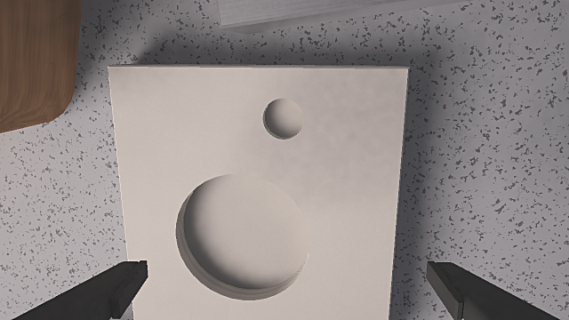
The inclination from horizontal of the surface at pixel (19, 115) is 90 degrees.
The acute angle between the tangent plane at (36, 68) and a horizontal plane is 90 degrees.
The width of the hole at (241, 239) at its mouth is 0.047 m.
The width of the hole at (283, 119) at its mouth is 0.013 m.
